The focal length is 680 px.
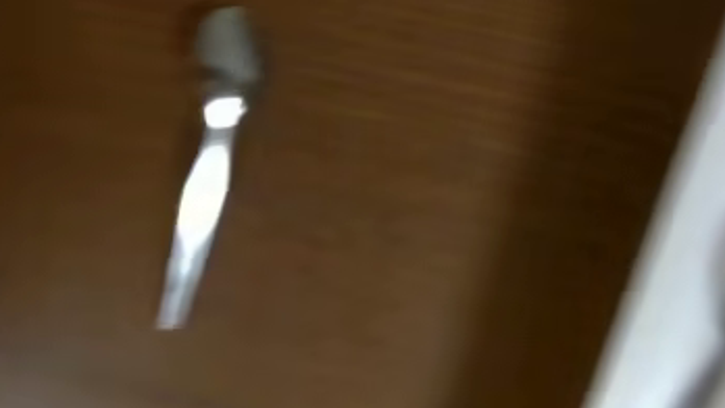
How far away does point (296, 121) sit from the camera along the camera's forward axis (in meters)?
0.28

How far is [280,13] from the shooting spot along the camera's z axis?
0.27 meters

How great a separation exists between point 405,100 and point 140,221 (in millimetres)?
123

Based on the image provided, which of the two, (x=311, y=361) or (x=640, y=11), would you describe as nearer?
(x=640, y=11)

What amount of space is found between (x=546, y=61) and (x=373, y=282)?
0.367 ft

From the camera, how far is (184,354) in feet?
0.97

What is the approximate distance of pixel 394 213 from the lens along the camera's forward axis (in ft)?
0.94

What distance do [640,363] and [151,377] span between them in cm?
20.0

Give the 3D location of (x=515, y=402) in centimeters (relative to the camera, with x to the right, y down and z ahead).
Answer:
(6.5, 8.7, 30.0)

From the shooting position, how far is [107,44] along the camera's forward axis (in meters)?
0.27

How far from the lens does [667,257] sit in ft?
0.78

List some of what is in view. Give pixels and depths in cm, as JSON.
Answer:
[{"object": "spoon", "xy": [201, 171], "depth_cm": 28.0}]

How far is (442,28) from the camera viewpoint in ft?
0.90

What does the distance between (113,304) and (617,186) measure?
219 mm

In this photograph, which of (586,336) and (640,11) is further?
(586,336)

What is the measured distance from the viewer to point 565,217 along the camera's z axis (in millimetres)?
287

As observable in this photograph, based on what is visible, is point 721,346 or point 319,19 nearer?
point 319,19

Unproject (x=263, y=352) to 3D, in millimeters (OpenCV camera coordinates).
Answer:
(-44, 66, 296)
